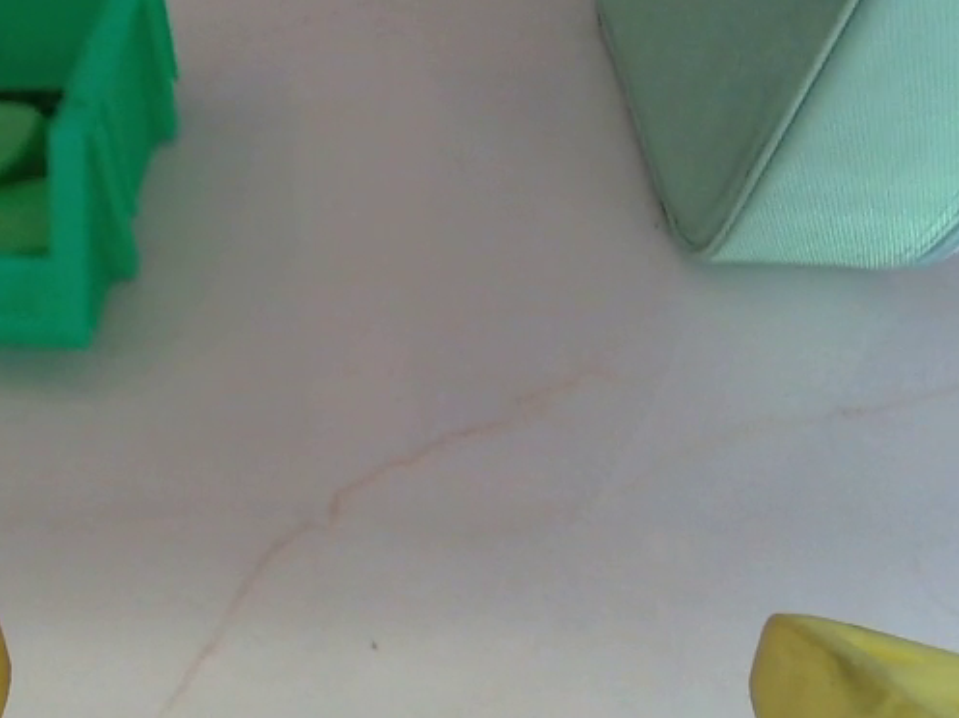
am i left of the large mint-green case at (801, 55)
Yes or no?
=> yes
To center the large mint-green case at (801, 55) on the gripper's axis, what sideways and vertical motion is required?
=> right 0.130 meters; up 0.057 meters
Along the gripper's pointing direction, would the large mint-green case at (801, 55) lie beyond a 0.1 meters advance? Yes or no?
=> yes
